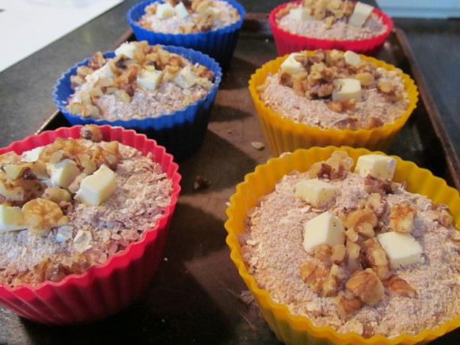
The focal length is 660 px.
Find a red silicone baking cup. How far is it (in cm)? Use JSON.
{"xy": [317, 43], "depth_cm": 33.7}
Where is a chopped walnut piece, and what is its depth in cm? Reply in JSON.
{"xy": [43, 215], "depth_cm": 21.0}
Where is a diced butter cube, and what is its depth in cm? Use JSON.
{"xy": [401, 249], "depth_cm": 21.0}
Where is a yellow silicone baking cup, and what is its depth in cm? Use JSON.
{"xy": [317, 135], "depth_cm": 26.8}
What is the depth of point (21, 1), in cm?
46.3
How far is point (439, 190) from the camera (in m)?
0.240
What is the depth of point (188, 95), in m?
0.288
